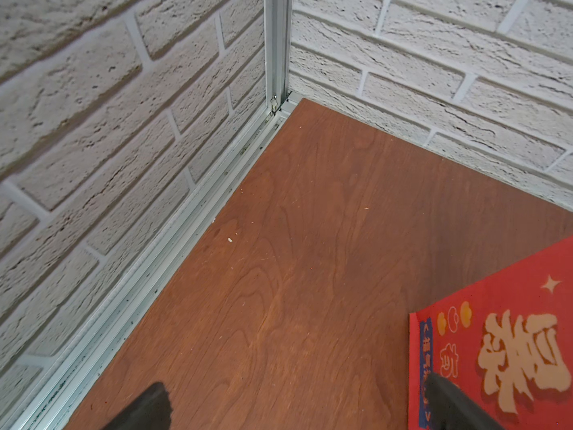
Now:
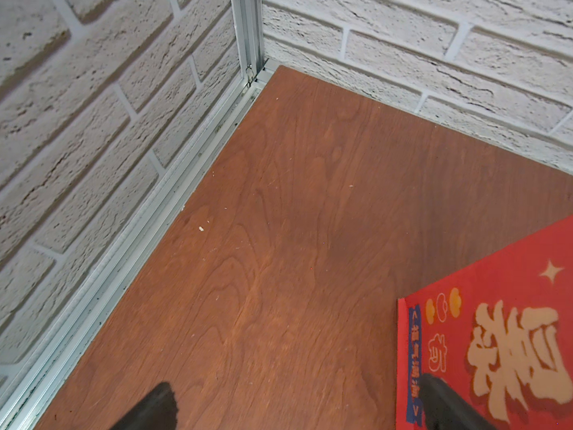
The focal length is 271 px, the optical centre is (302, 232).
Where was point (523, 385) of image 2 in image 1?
[528, 379]
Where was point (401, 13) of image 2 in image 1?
[415, 61]
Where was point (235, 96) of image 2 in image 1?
[260, 123]
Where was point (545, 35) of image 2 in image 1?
[540, 88]
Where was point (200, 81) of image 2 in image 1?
[232, 108]
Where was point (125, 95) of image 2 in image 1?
[174, 119]
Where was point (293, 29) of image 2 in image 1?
[316, 68]
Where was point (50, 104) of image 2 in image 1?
[118, 124]
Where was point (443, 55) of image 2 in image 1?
[451, 98]
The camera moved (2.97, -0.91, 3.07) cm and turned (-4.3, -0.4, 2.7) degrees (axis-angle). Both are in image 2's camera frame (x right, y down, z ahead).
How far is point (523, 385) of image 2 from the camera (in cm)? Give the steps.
Match in image 1: (528, 379)
Lens distortion: small, but non-square pixels can throw off triangulation
Depth by eye ~ 14.5 cm
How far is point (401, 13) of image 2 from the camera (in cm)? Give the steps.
Match in image 1: (415, 61)
Lens distortion: small, but non-square pixels can throw off triangulation
Depth by eye ~ 35.0 cm
